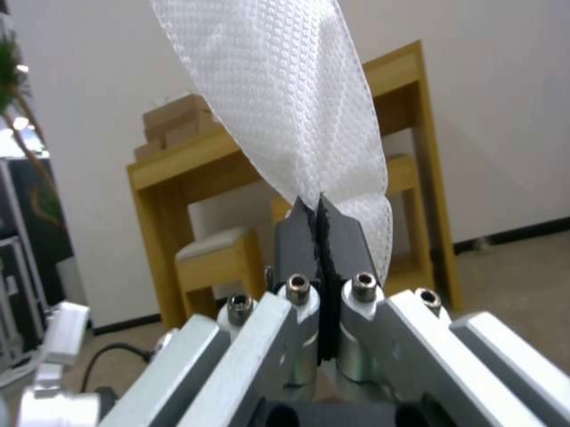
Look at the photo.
The distance from the camera to point column 418, row 105 is 1.12m.
The z-distance from the camera to point column 33, row 229 is 2.38m.
The camera is separated from point column 93, row 147 by 1.97m.
Straight-line distance, point column 511, row 172 to point column 5, row 98: 3.37m.
Checking point column 511, row 172 against point column 28, row 214, the one with less depth is point column 511, row 172.
The z-distance from the camera to point column 70, row 280 is 2.28m.
From where the picture was taken, point column 5, row 98 is about 2.17m away.
